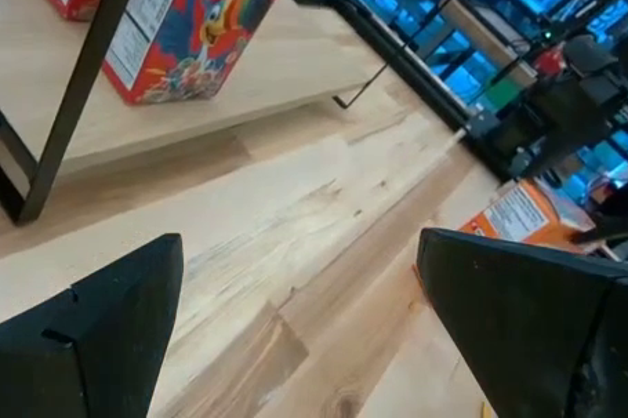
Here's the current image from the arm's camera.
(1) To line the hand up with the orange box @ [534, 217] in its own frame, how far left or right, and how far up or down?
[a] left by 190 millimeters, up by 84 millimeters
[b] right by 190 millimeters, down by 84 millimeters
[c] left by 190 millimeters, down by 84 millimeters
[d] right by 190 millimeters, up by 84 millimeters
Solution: [b] right by 190 millimeters, down by 84 millimeters
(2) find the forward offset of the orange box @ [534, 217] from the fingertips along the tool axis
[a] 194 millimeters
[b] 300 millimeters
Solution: [a] 194 millimeters
